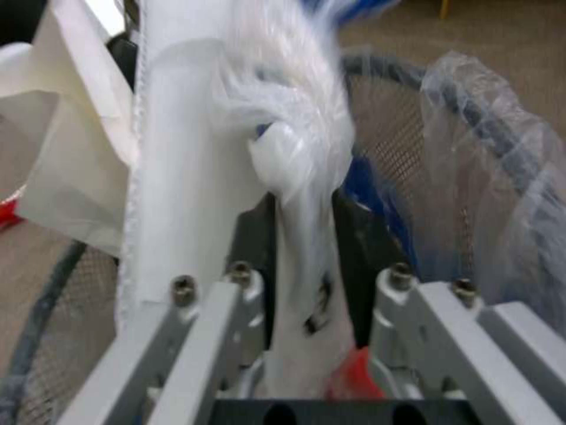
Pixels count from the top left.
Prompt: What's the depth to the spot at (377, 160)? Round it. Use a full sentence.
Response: The distance between the lens and the spot at (377, 160) is 8 inches.

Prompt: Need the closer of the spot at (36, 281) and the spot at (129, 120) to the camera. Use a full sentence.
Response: Between the spot at (36, 281) and the spot at (129, 120), the one more in the foreground is the spot at (129, 120).

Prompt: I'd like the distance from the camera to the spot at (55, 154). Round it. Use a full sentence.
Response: The camera's distance to the spot at (55, 154) comes out to 5 inches.

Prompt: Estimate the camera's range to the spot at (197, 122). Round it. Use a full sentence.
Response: In this image, the depth of the spot at (197, 122) is roughly 5 inches.

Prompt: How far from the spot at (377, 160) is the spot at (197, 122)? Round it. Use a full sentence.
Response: The spot at (197, 122) and the spot at (377, 160) are 5 inches apart.

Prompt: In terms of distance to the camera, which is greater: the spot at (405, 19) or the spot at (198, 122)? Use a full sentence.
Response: In terms of distance to the camera, between the spot at (405, 19) and the spot at (198, 122) the larger belongs to the spot at (405, 19).

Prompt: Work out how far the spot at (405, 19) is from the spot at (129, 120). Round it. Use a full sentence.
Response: Measured in 3D, the distance from the spot at (405, 19) to the spot at (129, 120) is 53 inches.

